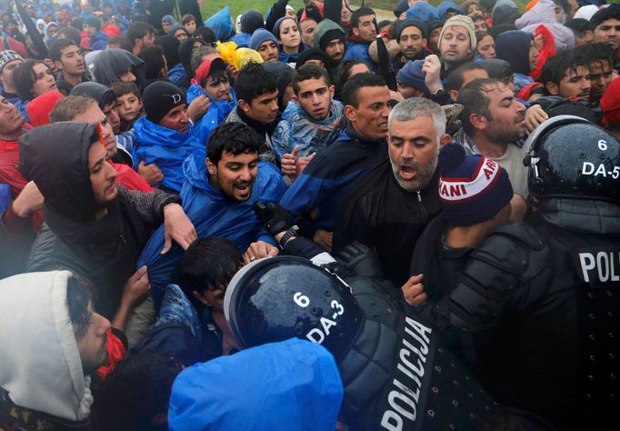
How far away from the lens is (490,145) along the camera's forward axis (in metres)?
3.24

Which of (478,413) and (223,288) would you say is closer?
(478,413)

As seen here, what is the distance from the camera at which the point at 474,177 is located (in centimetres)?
209

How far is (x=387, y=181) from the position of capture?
9.71 feet

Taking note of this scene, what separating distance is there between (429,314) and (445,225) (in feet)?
1.97

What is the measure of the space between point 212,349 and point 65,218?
1.03 metres

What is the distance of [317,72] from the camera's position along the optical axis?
13.3 ft

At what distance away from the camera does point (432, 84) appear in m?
4.45

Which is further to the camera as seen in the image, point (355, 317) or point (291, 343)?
point (355, 317)

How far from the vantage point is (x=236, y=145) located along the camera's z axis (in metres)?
2.89

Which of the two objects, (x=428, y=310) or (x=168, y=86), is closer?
(x=428, y=310)

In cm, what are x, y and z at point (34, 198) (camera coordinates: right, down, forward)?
(-162, -10, 273)

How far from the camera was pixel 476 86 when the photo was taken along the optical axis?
3.31 metres

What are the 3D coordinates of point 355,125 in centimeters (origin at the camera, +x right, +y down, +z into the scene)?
(32, -64, 332)

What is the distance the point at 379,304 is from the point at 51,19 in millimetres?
19027

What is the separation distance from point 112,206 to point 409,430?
203cm

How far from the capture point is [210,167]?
2996 millimetres

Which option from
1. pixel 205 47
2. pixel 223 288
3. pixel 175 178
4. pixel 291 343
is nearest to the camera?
pixel 291 343

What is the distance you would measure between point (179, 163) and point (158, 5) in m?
9.31

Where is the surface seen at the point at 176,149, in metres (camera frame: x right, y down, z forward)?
(-1.15, -0.57, 4.01)

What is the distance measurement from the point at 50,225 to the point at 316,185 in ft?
5.28

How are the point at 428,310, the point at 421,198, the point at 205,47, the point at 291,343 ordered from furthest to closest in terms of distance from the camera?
the point at 205,47, the point at 421,198, the point at 428,310, the point at 291,343

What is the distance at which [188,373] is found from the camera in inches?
49.1
